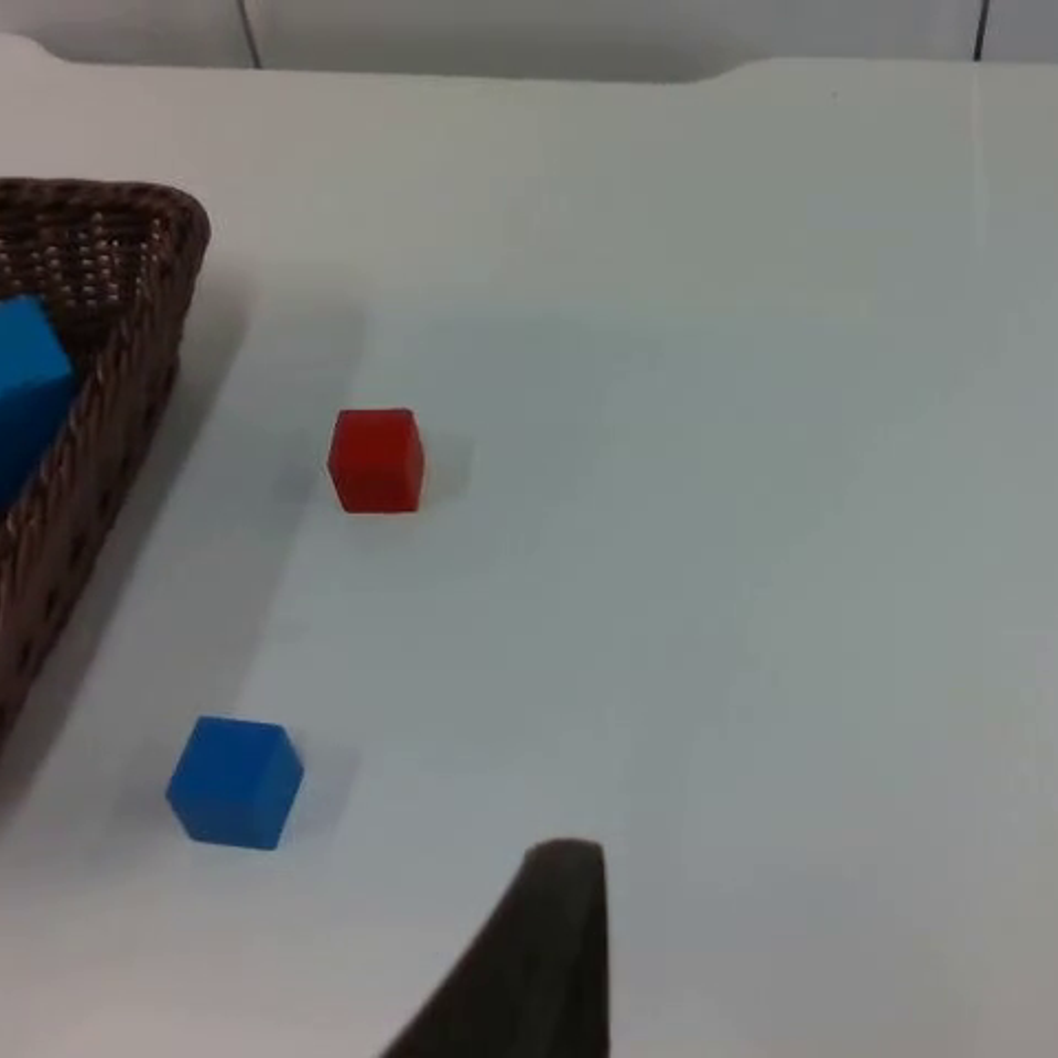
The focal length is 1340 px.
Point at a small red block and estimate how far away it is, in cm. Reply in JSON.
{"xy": [373, 457], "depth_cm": 50.3}
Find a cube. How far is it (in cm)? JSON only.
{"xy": [1, 400], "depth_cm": 47.5}
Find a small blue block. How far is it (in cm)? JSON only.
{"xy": [236, 783], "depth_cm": 41.4}
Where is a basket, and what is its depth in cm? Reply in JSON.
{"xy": [98, 452], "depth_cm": 46.3}
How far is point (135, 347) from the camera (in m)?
0.481
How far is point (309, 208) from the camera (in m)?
0.652
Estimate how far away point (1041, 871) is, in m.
0.417
